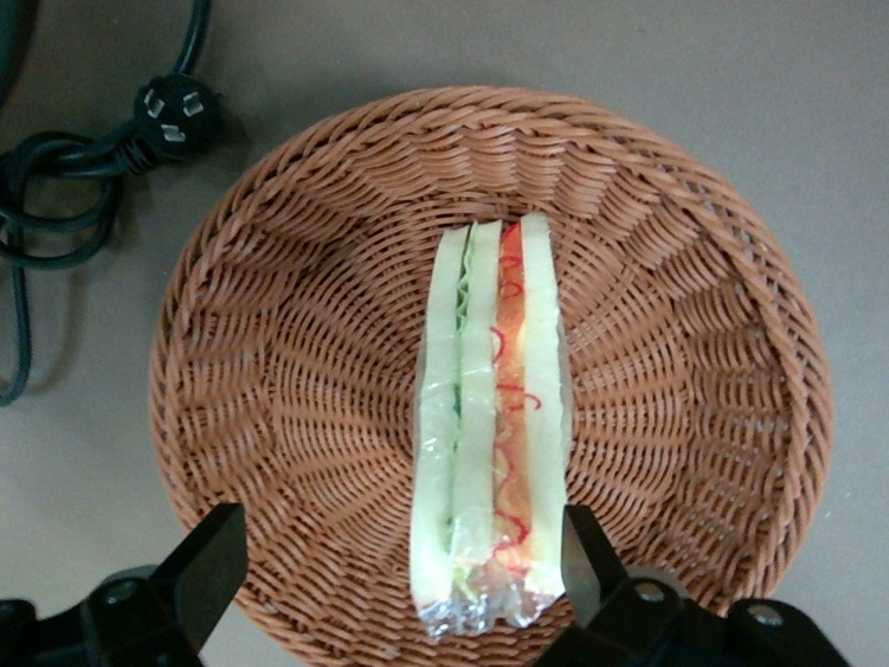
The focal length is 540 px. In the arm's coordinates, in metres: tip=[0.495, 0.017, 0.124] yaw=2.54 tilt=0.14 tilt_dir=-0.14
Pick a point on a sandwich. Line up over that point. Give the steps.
Sandwich: pixel (489, 417)
Going straight down, the gripper lands at: (417, 487)
Error right in the image: about 0.022 m
Error up in the image: about 0.020 m
Image right, in the arm's axes = (cos(yaw), sin(yaw)) = (cos(2.54), sin(2.54)) = (-0.824, 0.566)
Image up, in the arm's axes = (-sin(yaw), cos(yaw)) = (-0.566, -0.824)
Move = error right * image right + error up * image up = 0.022 * (-0.824, 0.566) + 0.020 * (-0.566, -0.824) = (-0.029, -0.004) m
Target = tip + move = (0.495, 0.017) + (-0.029, -0.004) = (0.466, 0.013) m
Length of the move = sqrt((-0.029)^2 + (-0.004)^2) = 0.029 m
Lined up to begin with (within 0.02 m)? 0.029 >= 0.02, so no
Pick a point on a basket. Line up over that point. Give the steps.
Basket: pixel (278, 320)
Going straight down, the gripper lands at: (417, 487)
Error right in the image: about -0.088 m
Error up in the image: about 0.038 m
Image right, in the arm's axes = (cos(yaw), sin(yaw)) = (cos(2.54), sin(2.54)) = (-0.824, 0.566)
Image up, in the arm's axes = (-sin(yaw), cos(yaw)) = (-0.566, -0.824)
Move = error right * image right + error up * image up = -0.088 * (-0.824, 0.566) + 0.038 * (-0.566, -0.824) = (0.051, -0.081) m
Target = tip + move = (0.495, 0.017) + (0.051, -0.081) = (0.546, -0.064) m
Length of the move = sqrt(0.051^2 + (-0.081)^2) = 0.096 m
Lined up to begin with (within 0.02 m)? 0.096 >= 0.02, so no
